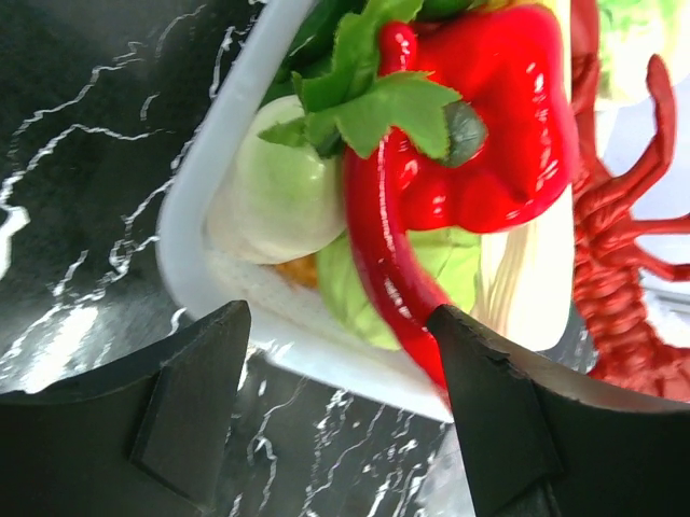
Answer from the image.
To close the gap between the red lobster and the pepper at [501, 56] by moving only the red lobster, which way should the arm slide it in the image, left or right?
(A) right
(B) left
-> B
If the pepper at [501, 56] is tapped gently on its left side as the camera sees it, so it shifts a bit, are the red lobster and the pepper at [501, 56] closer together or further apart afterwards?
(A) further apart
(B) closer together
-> B
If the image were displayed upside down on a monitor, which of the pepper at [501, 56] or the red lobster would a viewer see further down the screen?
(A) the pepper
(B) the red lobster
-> A
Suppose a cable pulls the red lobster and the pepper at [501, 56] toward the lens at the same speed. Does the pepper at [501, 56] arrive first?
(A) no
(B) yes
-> B
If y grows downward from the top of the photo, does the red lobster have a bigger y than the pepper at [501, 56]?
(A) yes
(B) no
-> A
